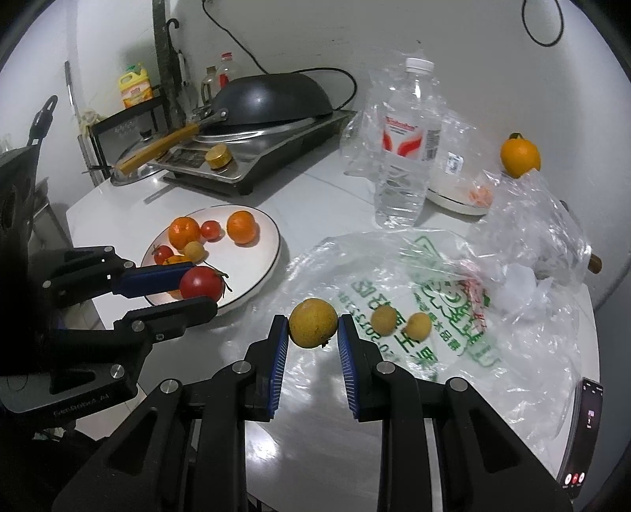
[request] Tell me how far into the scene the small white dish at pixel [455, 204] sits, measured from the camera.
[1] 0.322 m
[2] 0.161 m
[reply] 1
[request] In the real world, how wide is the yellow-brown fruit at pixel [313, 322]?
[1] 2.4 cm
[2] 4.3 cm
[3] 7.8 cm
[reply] 1
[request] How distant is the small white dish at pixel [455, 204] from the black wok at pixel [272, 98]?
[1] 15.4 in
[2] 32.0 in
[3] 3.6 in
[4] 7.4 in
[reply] 1
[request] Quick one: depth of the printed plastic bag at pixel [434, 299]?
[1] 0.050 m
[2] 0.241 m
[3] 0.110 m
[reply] 2
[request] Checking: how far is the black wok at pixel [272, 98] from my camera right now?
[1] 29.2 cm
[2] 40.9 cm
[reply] 2
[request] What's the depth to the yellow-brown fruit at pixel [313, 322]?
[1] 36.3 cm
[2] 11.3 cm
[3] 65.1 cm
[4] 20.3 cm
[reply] 2
